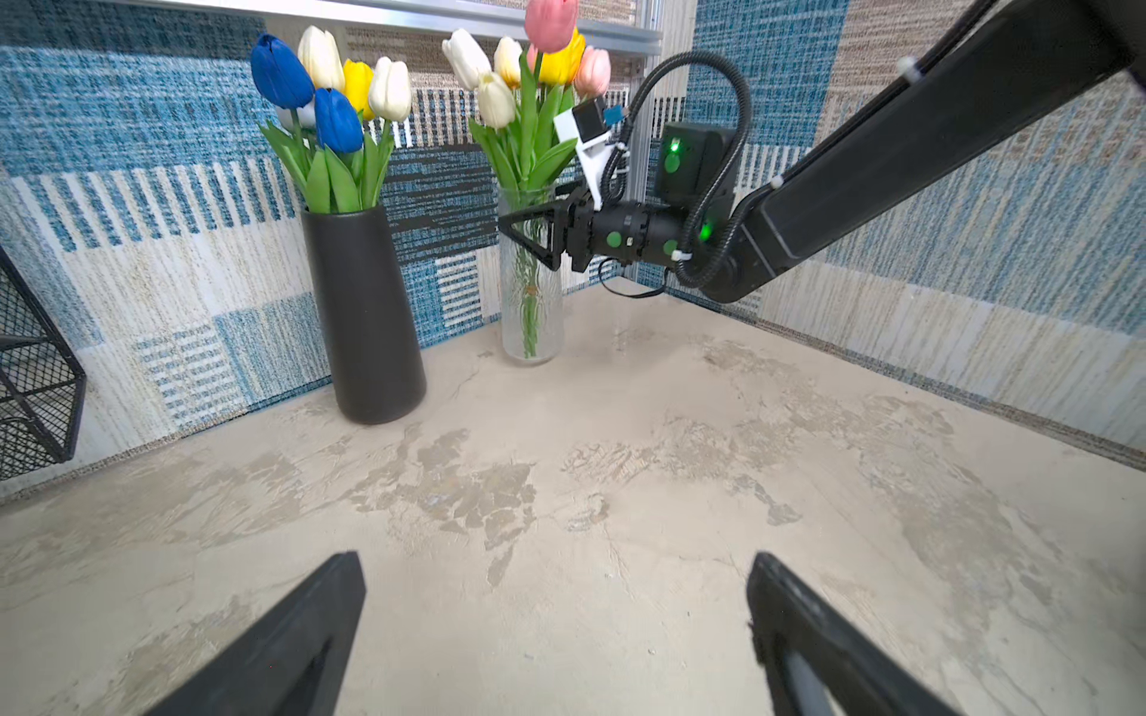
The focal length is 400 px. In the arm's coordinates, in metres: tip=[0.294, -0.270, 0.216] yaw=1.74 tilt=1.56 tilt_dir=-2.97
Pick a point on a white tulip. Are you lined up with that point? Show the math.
White tulip: pixel (463, 53)
Going straight down, the gripper lands: below the picture
Offset right in the picture ≈ -0.072 m
Offset up in the picture ≈ 0.376 m
Picture right, in the arm's axes = (cos(yaw), sin(yaw)) = (cos(1.74), sin(1.74)) = (-0.168, 0.986)
Picture up, in the arm's axes = (-sin(yaw), cos(yaw)) = (-0.986, -0.168)
Move = offset right × picture right + offset up × picture up = -0.072 × (-0.168, 0.986) + 0.376 × (-0.986, -0.168) = (-0.359, -0.134) m
New position = tip + move = (0.294, -0.270) + (-0.359, -0.134) = (-0.065, -0.404) m
Length of the move = √((-0.359)² + (-0.134)²) = 0.383 m
Lined up (within 0.02 m)? 0.383 ≥ 0.02, so no
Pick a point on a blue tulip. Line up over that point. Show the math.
Blue tulip: pixel (280, 76)
Going straight down, the gripper lands: below the picture
Offset right in the picture ≈ -0.188 m
Offset up in the picture ≈ 0.283 m
Picture right, in the arm's axes = (cos(yaw), sin(yaw)) = (cos(1.74), sin(1.74)) = (-0.168, 0.986)
Picture up, in the arm's axes = (-sin(yaw), cos(yaw)) = (-0.986, -0.168)
Move = offset right × picture right + offset up × picture up = -0.188 × (-0.168, 0.986) + 0.283 × (-0.986, -0.168) = (-0.247, -0.233) m
New position = tip + move = (0.294, -0.270) + (-0.247, -0.233) = (0.047, -0.503) m
Length of the move = √((-0.247)² + (-0.233)²) = 0.340 m
Lined up before moving (within 0.02 m)? 0.340 ≥ 0.02, so no
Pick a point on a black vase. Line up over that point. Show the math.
Black vase: pixel (360, 289)
Going straight down, the gripper lands: below the picture
Offset right in the picture ≈ -0.177 m
Offset up in the picture ≈ 0.307 m
Picture right, in the arm's axes = (cos(yaw), sin(yaw)) = (cos(1.74), sin(1.74)) = (-0.168, 0.986)
Picture up, in the arm's axes = (-sin(yaw), cos(yaw)) = (-0.986, -0.168)
Move = offset right × picture right + offset up × picture up = -0.177 × (-0.168, 0.986) + 0.307 × (-0.986, -0.168) = (-0.273, -0.226) m
New position = tip + move = (0.294, -0.270) + (-0.273, -0.226) = (0.021, -0.496) m
Length of the move = √((-0.273)² + (-0.226)²) = 0.354 m
Lined up before moving (within 0.02 m)? 0.354 ≥ 0.02, so no
